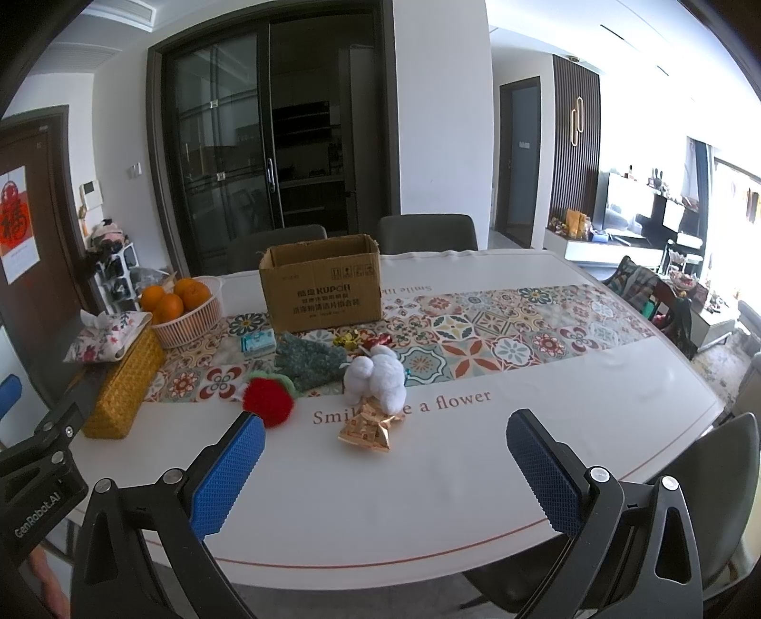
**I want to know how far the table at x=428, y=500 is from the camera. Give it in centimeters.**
Around 30.0 centimeters

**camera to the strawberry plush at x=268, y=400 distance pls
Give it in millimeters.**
Around 380 millimeters

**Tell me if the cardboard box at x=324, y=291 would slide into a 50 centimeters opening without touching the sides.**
Yes

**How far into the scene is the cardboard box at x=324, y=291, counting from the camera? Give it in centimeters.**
Around 55.0 centimeters

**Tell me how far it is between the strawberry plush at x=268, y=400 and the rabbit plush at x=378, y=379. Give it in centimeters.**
Around 16.0 centimeters

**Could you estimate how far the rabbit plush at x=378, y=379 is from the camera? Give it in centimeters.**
Around 40.6 centimeters

